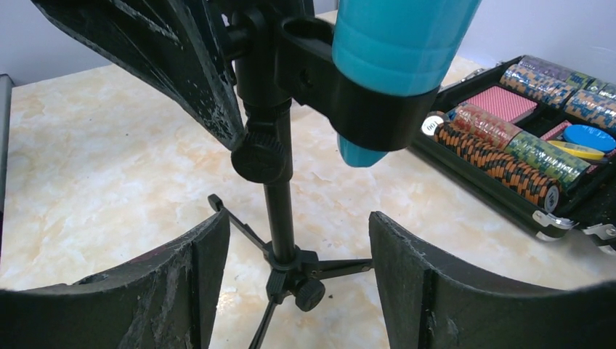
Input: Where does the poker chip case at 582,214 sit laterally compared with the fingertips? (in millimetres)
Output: 240 to the right
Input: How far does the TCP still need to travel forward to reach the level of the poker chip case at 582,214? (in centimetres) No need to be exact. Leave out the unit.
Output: 7
